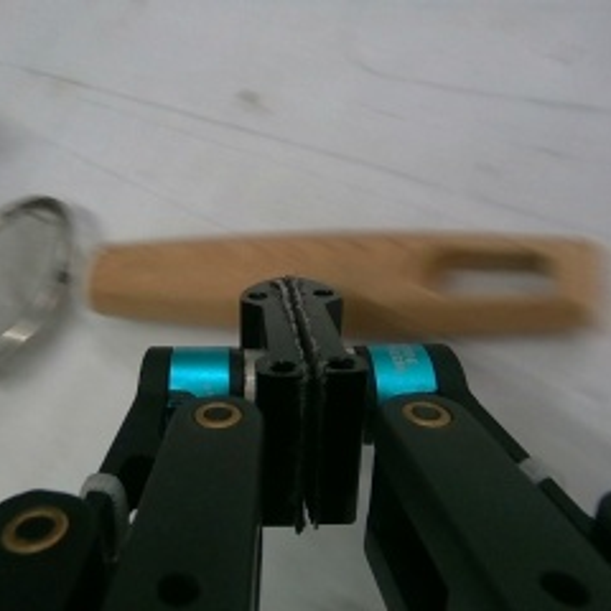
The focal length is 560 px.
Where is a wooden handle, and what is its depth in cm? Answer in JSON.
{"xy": [159, 281], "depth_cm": 13.4}
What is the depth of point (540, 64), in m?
0.123
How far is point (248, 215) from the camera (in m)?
0.156
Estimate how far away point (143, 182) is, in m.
0.191
